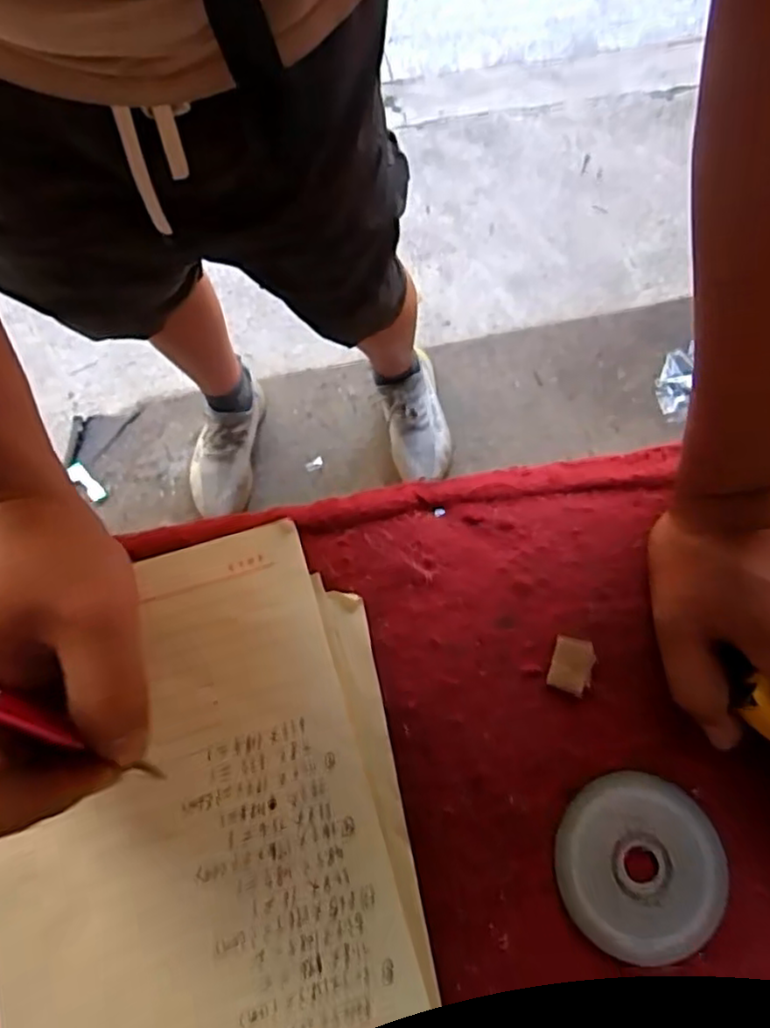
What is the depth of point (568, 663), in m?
0.337
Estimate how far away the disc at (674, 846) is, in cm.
30.9
